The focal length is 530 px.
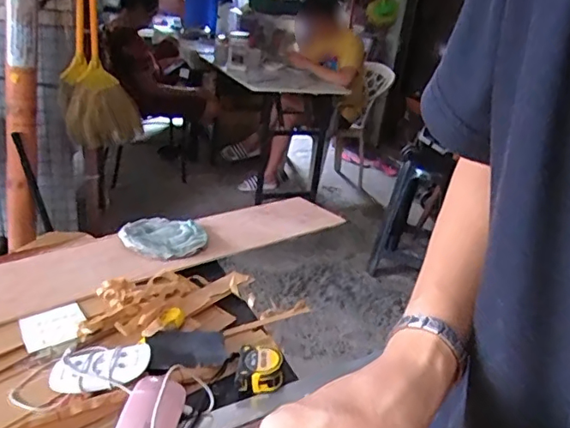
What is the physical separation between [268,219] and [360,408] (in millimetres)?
956

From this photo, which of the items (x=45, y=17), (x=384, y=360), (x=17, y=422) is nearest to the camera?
(x=384, y=360)

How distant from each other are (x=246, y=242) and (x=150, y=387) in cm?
43.4

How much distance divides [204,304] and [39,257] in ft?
1.092

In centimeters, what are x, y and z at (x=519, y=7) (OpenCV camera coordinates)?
(12.0, -10.6, 26.6)

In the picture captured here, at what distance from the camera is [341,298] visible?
2350mm

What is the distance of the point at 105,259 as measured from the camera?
1.001 metres

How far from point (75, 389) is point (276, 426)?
1.721 ft

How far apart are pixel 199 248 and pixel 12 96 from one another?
4.363 feet

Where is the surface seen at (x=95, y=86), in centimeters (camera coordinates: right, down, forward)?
(-78.2, -52.9, 223.5)

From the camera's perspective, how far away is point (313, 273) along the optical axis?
2.541m

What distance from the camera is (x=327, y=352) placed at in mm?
1947

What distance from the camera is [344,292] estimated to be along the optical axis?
240.9cm

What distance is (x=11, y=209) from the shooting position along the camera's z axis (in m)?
2.241

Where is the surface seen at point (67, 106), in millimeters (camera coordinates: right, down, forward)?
(-865, -426, 2155)

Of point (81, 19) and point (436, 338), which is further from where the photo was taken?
point (81, 19)

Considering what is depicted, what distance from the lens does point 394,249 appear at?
2.728 m

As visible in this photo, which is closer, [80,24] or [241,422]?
[241,422]

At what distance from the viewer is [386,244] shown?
8.861 feet

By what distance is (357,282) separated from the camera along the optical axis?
8.192 feet

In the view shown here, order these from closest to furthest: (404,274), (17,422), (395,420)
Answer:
(395,420)
(17,422)
(404,274)

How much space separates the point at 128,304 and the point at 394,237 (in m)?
2.106
